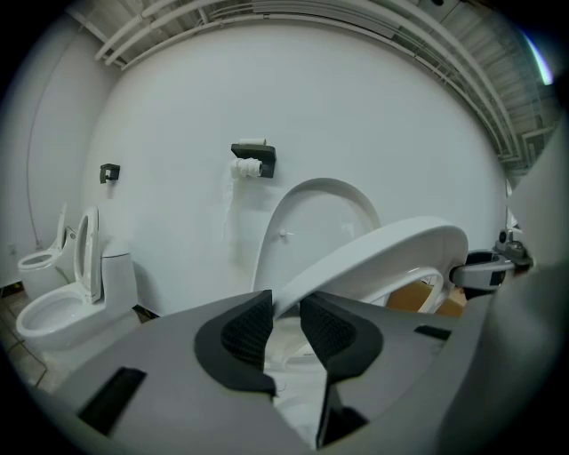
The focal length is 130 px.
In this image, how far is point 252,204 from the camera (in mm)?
558

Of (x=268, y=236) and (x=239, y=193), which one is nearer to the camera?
(x=268, y=236)

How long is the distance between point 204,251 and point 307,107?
0.848 m

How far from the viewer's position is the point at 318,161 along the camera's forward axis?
1.765ft

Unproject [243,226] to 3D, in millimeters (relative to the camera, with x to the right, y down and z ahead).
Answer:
(-164, 5, 566)

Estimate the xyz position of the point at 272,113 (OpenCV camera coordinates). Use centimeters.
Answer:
(-4.1, -51.9, 51.8)

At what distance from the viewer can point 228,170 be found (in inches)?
21.48

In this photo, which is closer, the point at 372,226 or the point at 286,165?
the point at 372,226

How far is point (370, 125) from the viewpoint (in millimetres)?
515

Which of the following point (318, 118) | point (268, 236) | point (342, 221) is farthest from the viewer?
point (318, 118)

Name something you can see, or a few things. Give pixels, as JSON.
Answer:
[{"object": "seat", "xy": [382, 252]}]

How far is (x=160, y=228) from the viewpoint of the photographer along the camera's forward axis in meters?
0.577

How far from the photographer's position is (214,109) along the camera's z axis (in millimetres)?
516

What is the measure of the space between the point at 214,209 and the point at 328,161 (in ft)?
1.785

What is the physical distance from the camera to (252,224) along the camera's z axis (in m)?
0.563

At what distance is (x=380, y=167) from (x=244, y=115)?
2.285 ft

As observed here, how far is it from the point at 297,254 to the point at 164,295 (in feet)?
2.888

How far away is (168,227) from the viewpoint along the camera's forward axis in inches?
22.64
